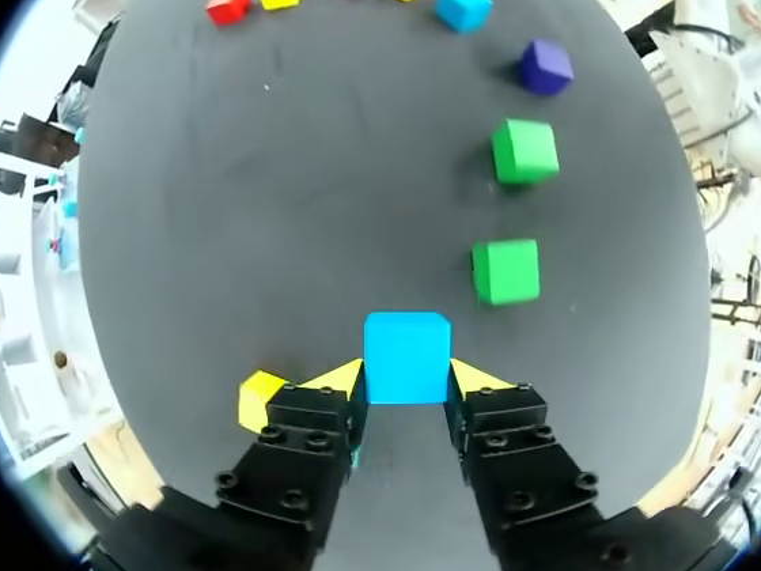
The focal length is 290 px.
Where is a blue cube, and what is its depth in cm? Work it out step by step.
Position in the image: (405, 355)
Endpoints: (363, 358), (450, 358)
Apparent span = 450 - 363 = 87 px
True span: about 3.1 cm
Depth = focal length * true span / apparent span = 290 * 3.1 / 87 = 10.3 cm
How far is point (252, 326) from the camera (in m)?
0.17
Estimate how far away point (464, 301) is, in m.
0.17
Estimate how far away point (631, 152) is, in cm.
18.2
